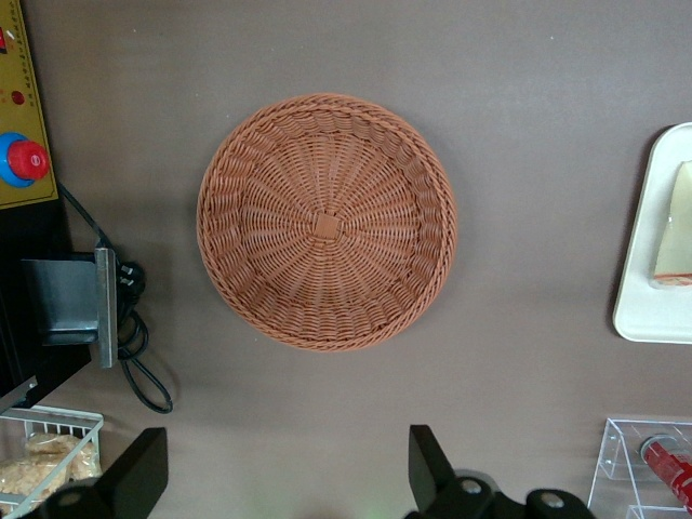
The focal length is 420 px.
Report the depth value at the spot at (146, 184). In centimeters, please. Maybe 52 centimeters.
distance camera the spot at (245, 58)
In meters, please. 0.48 meters.
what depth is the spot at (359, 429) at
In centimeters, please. It's about 61 centimeters away.
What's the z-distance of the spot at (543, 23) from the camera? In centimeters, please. Maybe 45 centimeters.
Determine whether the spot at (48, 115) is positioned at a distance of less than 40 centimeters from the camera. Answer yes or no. no
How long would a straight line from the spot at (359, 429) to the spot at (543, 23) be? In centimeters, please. Estimated: 56 centimeters.
